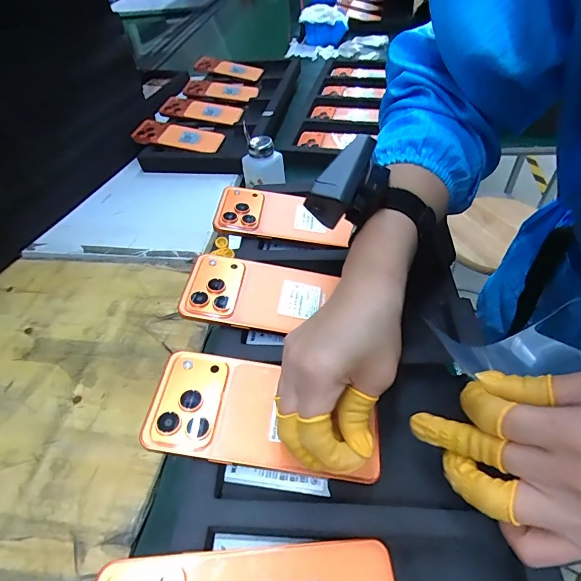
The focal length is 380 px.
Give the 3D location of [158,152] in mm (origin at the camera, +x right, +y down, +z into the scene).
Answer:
(-256, -266, 733)

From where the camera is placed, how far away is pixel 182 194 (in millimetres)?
702

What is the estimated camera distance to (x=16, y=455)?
1.309ft

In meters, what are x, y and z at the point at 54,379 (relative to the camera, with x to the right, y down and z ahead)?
(-0.285, 0.107, 0.458)

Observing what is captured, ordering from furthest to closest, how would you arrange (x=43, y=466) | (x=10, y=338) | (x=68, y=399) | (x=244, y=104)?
(x=244, y=104) > (x=10, y=338) > (x=68, y=399) > (x=43, y=466)

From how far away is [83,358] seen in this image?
47.7cm

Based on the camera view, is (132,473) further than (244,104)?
No

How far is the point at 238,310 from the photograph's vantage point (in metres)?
0.34

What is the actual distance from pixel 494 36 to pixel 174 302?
0.45m

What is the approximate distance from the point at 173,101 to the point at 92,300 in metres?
0.52

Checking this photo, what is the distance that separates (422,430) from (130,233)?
54.2cm

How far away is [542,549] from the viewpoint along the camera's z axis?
181 mm

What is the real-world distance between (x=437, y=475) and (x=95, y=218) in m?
0.63

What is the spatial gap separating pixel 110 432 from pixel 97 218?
1.268ft

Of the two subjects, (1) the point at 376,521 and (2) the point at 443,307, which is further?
(2) the point at 443,307

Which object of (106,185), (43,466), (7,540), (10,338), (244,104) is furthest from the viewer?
(244,104)

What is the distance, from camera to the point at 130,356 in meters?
0.47

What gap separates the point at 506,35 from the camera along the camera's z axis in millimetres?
238

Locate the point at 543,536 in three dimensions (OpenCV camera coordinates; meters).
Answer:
(0.121, 0.118, 0.182)

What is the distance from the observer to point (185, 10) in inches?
54.27

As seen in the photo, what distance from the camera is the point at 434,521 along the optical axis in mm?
228

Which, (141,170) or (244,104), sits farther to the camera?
(244,104)

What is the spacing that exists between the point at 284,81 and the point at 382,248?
796 mm
